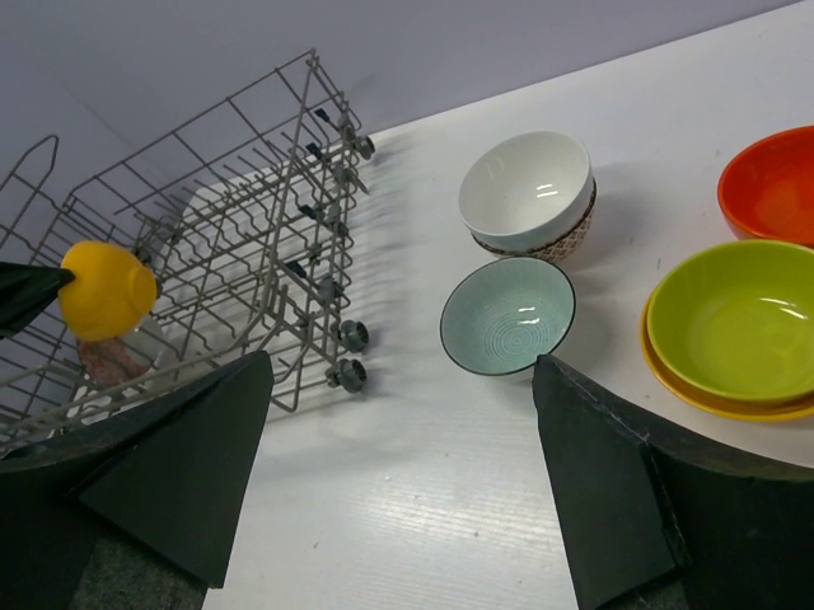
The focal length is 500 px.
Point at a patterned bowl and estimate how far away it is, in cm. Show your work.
Location: (506, 317)
Endpoints: (458, 365), (556, 267)
Size in the image = √((556 − 458)² + (365 − 267)²) = 139 px
Real size ≈ 11.0 cm
Depth = focal length × real size ÷ size in the image = 500 × 11.0 ÷ 139 = 39.6 cm
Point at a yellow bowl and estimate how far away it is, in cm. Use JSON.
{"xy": [730, 317], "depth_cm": 34.4}
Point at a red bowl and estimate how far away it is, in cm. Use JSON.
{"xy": [767, 183], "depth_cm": 37.4}
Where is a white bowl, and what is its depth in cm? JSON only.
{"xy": [524, 196], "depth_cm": 46.1}
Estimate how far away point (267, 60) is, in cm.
69.9
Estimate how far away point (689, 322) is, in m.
0.349
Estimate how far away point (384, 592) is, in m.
0.377
